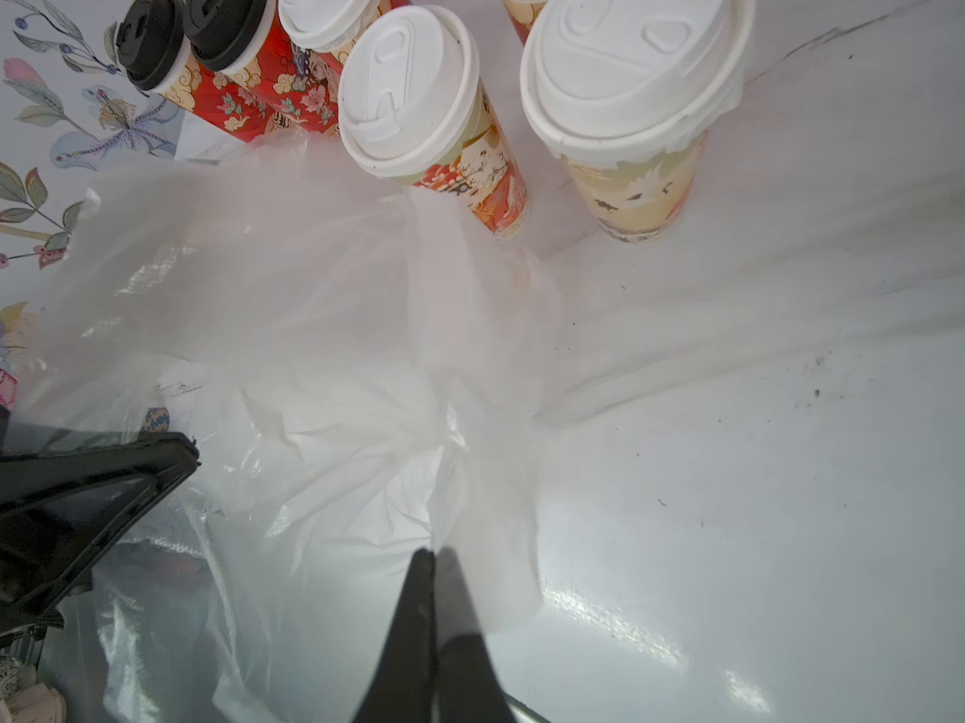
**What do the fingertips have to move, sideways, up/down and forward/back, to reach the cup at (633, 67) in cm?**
right by 7.7cm; up by 10.7cm; forward by 12.5cm

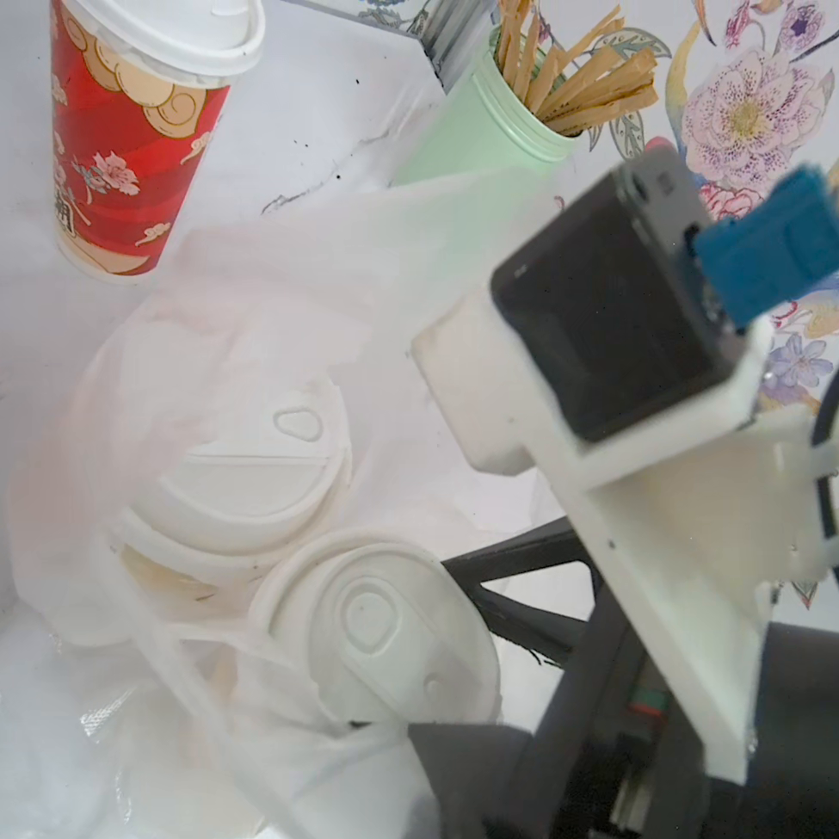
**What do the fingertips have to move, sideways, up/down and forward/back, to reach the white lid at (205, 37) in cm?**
left by 10.1cm; up by 14.2cm; forward by 23.6cm

